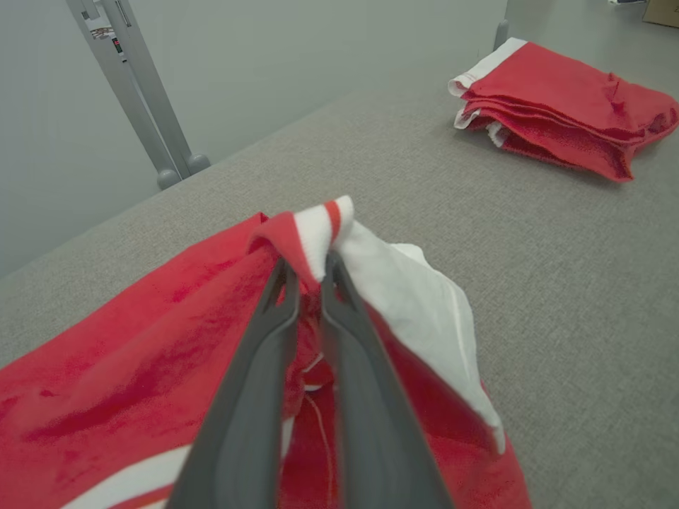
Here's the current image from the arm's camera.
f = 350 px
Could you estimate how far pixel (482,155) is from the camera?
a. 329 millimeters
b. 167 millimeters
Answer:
a.
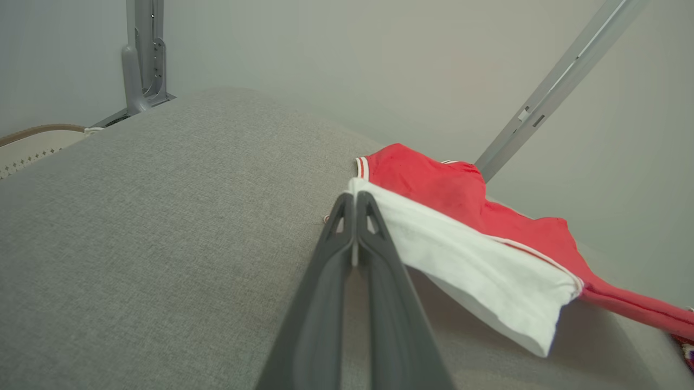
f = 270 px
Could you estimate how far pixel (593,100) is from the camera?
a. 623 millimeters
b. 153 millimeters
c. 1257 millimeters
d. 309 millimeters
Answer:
a.
